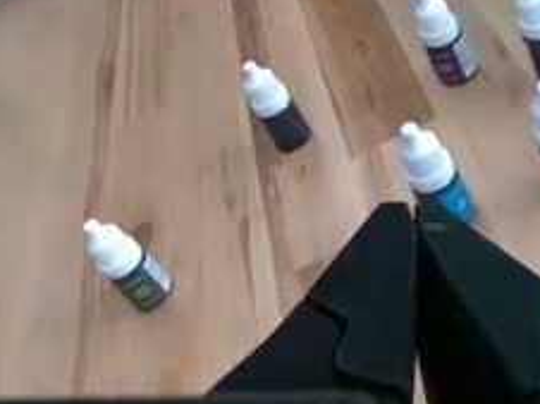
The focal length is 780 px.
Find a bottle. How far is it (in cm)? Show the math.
Location: (132, 268)
Edge pixels: (85, 222), (163, 300)
Size in pixels = √((163 − 85)² + (300 − 222)²) = 110 px
True size ≈ 4.8 cm
Distance from the camera = focal length × true size / size in pixels = 780 × 4.8 / 110 = 34.0 cm
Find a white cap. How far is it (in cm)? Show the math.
Location: (424, 156)
Edge pixels: (406, 123), (440, 189)
Size in pixels = √((440 − 406)² + (189 − 123)²) = 74 px
True size ≈ 2.7 cm
Distance from the camera = focal length × true size / size in pixels = 780 × 2.7 / 74 = 28.5 cm
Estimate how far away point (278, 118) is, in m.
0.361
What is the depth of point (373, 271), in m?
0.080
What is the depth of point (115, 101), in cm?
48.6
